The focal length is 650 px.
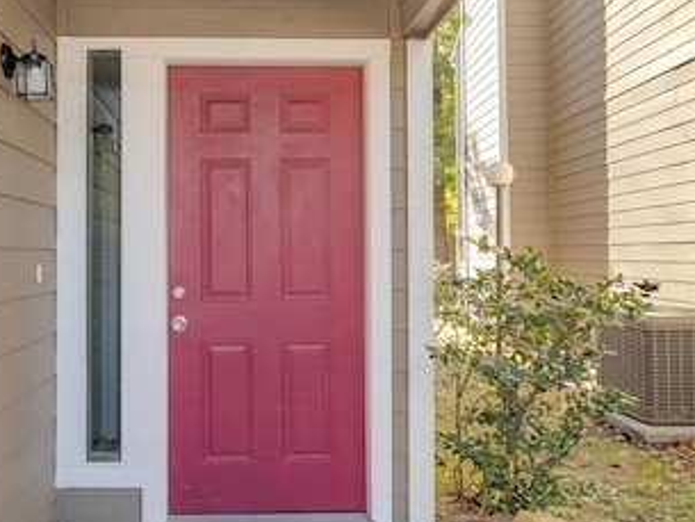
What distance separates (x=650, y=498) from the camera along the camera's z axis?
3302 millimetres

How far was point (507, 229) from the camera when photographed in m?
6.75

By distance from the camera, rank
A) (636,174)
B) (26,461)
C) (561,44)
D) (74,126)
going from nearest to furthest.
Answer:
(26,461), (74,126), (636,174), (561,44)

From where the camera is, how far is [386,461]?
9.39 feet

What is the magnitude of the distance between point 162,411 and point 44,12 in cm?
172

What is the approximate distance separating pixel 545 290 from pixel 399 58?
1164 millimetres

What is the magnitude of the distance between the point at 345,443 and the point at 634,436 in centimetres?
216

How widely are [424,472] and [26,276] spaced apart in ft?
6.02

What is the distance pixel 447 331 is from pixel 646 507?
116 cm

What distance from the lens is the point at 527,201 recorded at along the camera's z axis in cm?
690

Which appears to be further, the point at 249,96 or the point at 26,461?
the point at 249,96

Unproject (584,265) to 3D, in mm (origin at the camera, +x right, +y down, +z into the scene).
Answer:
(2067, 40, 6161)

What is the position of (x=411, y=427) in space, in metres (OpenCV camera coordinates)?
(0.26, 0.72, 2.88)

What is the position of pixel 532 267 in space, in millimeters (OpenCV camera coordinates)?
(735, 27, 2794)

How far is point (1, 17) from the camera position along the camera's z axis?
200cm

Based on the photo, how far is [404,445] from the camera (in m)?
2.89

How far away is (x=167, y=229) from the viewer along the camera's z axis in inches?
110

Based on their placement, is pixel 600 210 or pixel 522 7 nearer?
pixel 600 210

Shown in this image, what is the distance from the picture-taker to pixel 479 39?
7.72 metres

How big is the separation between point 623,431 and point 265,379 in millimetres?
2551

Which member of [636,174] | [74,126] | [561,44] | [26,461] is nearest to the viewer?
[26,461]

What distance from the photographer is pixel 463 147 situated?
321 inches

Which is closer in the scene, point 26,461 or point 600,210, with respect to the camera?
point 26,461
